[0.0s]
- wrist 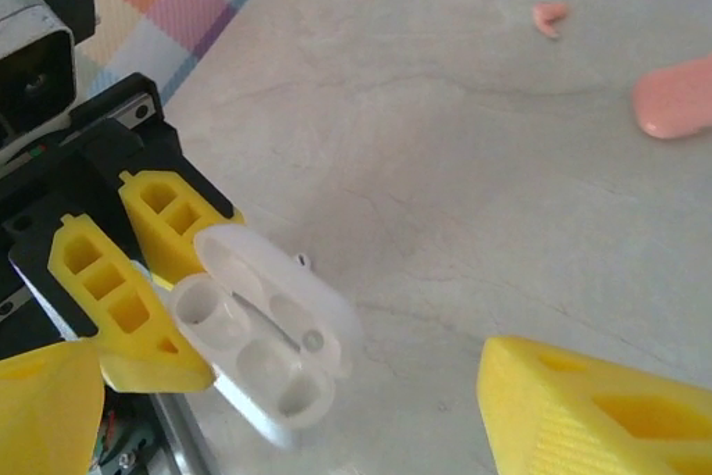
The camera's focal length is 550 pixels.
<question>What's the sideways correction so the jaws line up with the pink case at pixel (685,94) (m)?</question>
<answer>0.233 right</answer>
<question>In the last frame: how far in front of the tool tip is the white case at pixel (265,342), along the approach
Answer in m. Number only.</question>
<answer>0.049</answer>
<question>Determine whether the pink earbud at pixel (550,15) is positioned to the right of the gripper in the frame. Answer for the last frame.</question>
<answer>Yes.</answer>
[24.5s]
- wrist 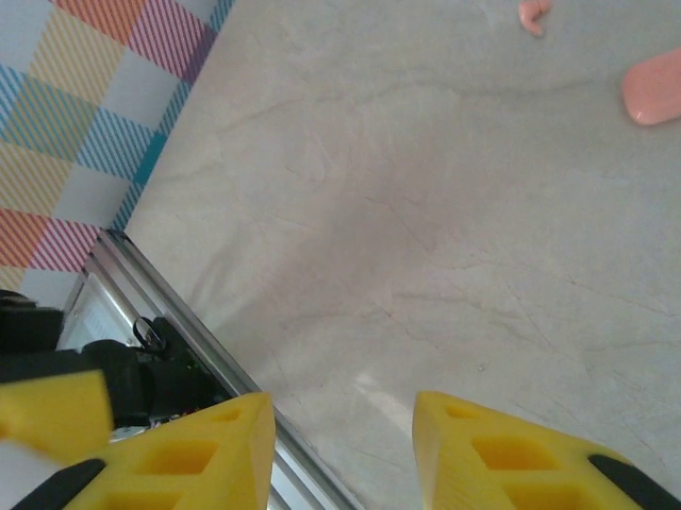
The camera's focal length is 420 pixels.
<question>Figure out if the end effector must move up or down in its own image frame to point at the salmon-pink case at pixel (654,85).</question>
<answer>up</answer>
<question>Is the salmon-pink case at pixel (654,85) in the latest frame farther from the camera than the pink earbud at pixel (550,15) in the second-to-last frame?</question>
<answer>No.</answer>
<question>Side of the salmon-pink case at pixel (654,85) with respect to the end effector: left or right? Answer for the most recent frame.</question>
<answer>right</answer>
